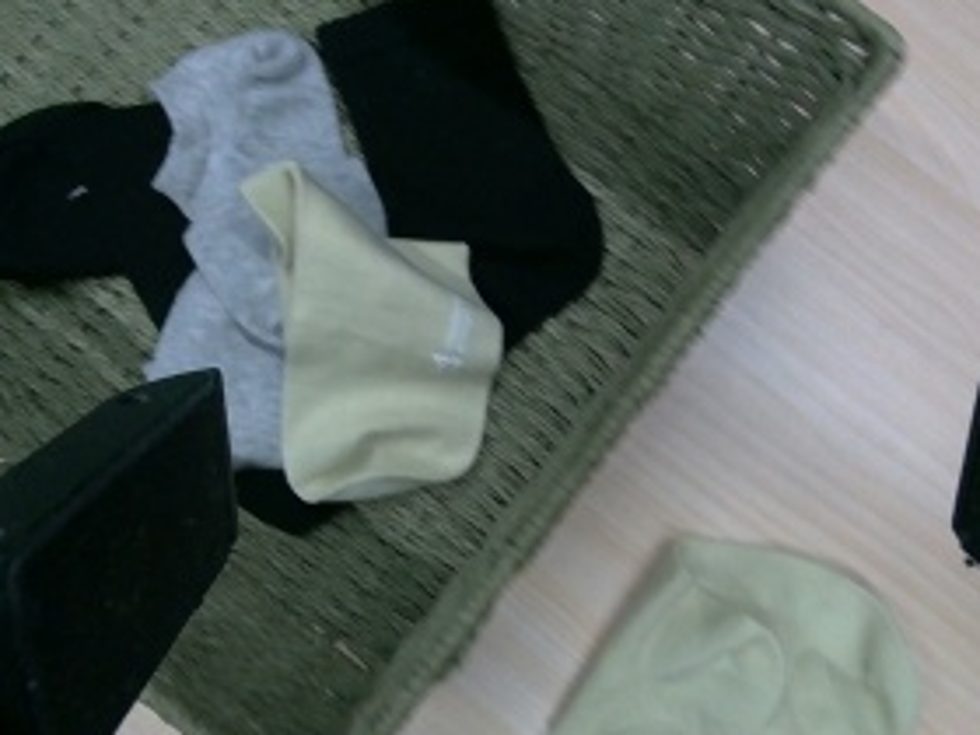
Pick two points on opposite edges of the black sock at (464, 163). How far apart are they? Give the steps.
Real size ≈ 14.9 cm
Edges: (382, 3), (544, 317)
Apparent size = √((544 - 382)² + (317 - 3)²) = 353 px
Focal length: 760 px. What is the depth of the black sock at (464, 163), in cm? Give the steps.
Distance = focal length · real size / apparent size = 760 · 14.9 / 353 = 32.1 cm
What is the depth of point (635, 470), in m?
0.309
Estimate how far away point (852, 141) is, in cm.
32.9
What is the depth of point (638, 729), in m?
0.296
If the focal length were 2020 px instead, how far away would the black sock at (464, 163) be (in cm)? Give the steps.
Distance = focal length · real size / apparent size = 2020 · 14.9 / 353 = 85.3 cm
